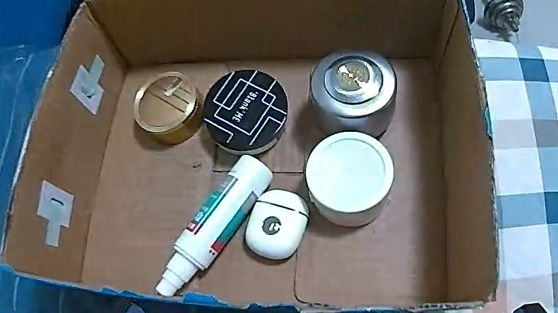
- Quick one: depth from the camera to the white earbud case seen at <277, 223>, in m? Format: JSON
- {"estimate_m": 0.365}
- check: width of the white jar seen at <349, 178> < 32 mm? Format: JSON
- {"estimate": false}
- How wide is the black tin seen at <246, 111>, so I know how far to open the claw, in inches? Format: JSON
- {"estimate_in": 3.1}
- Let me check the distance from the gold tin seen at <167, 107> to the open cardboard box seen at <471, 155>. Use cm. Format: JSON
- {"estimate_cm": 27.9}
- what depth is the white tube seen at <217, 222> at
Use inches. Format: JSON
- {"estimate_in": 14.1}
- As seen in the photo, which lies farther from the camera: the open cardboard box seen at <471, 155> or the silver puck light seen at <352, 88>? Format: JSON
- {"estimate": "silver puck light"}
